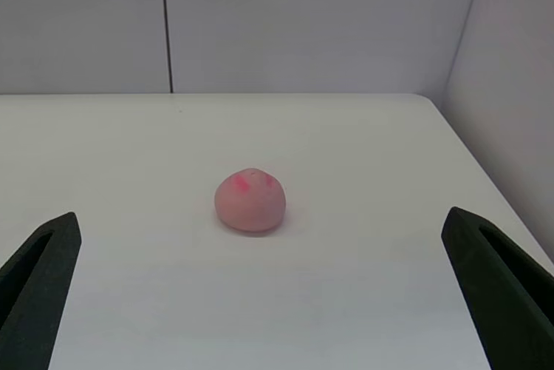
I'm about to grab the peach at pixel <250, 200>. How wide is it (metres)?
Approx. 0.063 metres
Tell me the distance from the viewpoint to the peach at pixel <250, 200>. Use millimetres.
Approx. 400 millimetres
